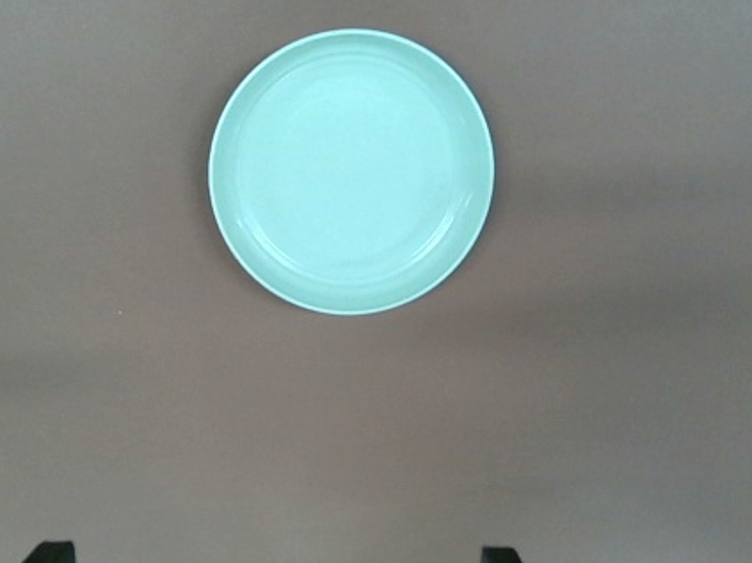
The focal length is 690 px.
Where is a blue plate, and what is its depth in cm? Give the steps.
Pixel: (354, 158)
Edge pixels: (210, 172), (493, 172)
Span in the image = 493 - 210 = 283 px
Physical span ≈ 19.8 cm
Depth = focal length · physical span / span in the image = 690 · 19.8 / 283 = 48.3 cm
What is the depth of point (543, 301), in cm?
53.9
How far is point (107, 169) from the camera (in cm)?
49.6
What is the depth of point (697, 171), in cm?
50.7
